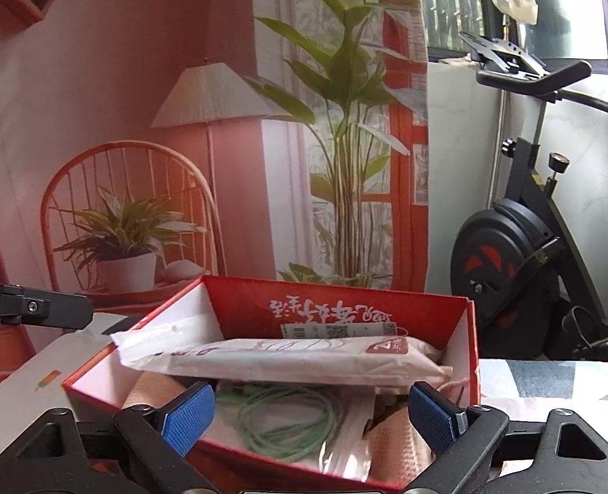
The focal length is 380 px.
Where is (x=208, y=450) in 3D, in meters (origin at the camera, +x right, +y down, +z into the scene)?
(-0.056, 0.116, 0.191)

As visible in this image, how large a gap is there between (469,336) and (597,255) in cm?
95.9

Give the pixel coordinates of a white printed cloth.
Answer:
[607,431]

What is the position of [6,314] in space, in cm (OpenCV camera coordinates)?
(-14.4, 2.6, 13.8)

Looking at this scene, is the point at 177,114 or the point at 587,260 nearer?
the point at 177,114

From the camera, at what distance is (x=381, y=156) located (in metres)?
0.831

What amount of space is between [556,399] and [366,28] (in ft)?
2.572

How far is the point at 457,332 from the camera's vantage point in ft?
1.086

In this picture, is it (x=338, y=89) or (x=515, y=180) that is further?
(x=515, y=180)

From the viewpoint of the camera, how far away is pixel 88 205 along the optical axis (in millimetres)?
718

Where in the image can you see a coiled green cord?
[289, 421]

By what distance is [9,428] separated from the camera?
0.345 metres

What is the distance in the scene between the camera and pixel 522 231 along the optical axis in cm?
87.8

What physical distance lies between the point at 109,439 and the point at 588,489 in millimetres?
106

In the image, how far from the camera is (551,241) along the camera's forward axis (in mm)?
785

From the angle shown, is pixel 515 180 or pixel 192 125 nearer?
pixel 192 125

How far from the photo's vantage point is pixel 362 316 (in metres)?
0.381

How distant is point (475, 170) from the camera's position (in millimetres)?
1253

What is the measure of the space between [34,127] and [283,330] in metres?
0.699
